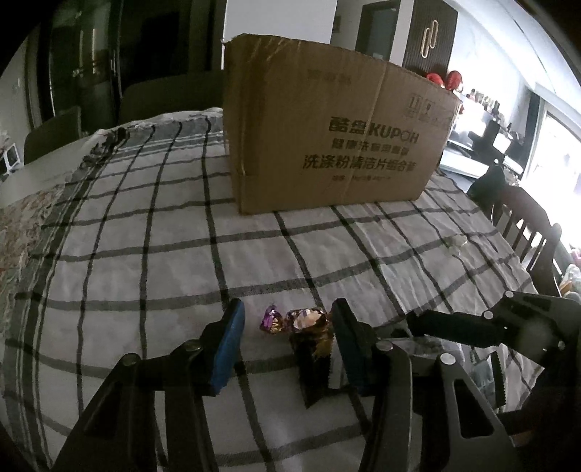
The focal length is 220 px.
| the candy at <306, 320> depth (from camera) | 12.1 cm. |
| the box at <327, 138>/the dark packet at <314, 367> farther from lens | The box. |
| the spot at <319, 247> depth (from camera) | 18.2 cm. |
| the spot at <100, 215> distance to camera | 18.0 cm. |
